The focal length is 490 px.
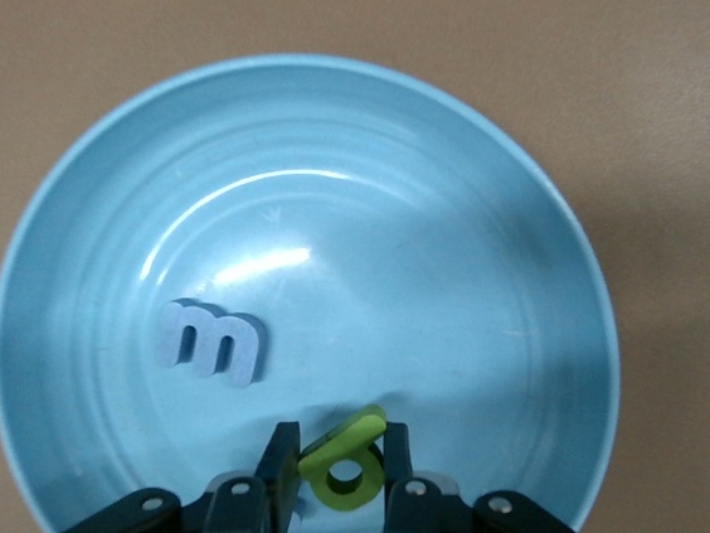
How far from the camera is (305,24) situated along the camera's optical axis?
0.17m

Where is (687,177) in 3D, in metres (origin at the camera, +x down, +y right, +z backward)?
(-0.030, 0.111, -0.158)

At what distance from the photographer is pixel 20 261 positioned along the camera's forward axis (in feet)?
0.53

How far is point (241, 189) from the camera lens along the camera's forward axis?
0.564 feet

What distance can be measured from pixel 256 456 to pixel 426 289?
88 millimetres

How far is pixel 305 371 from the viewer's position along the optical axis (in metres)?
0.17

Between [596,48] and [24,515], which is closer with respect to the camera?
[596,48]

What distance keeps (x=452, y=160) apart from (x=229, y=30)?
0.09 meters

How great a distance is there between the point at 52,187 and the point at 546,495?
0.19m

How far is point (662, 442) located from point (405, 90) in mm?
148

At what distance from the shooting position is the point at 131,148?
0.16m

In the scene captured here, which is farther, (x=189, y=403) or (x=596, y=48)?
(x=189, y=403)

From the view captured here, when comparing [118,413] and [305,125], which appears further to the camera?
[118,413]

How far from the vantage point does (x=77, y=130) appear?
0.602 ft

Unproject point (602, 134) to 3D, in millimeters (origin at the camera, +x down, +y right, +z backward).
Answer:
(-44, 83, -161)

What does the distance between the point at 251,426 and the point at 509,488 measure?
0.09 m

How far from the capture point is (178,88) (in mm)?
150

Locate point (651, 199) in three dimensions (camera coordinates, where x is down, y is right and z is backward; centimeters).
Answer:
(-2.2, 9.9, -16.0)

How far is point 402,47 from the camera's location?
16.8 cm

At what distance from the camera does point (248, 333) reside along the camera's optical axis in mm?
168

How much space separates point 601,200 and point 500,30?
6.6cm
